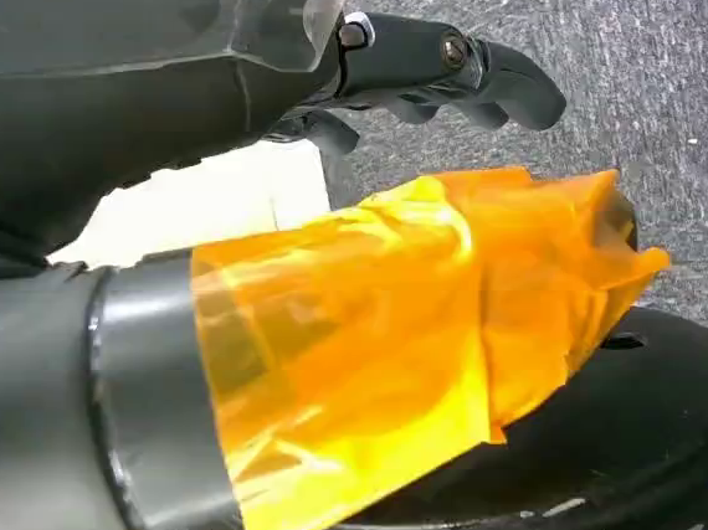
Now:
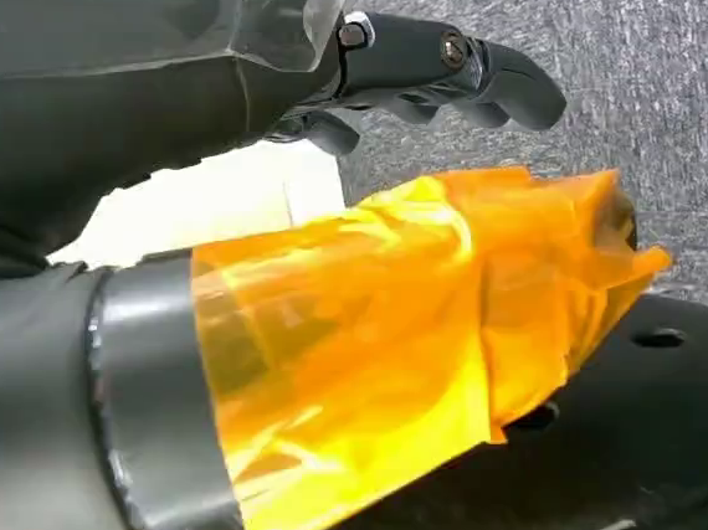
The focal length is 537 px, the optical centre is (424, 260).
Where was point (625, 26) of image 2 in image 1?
[604, 48]
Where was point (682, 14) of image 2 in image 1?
[658, 36]
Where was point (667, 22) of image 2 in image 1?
[644, 45]
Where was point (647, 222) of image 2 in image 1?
hidden
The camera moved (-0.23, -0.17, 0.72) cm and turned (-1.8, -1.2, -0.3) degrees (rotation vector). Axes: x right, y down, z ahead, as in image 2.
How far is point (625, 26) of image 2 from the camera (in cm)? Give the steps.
Match in image 1: (604, 48)
Lens distortion: small
Without the rotation = (604, 48) rotated by (1.8, 1.2, 0.3) degrees = (620, 28)
Parallax in x = 620 - 625 = -5 px, too small to triangulate
Depth: about 58.5 cm
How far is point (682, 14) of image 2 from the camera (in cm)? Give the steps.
Match in image 1: (658, 36)
Lens distortion: small
Without the rotation = (658, 36) rotated by (1.8, 1.2, 0.3) degrees = (676, 15)
Parallax in x = 676 - 682 = -6 px, too small to triangulate
Depth: about 53.8 cm
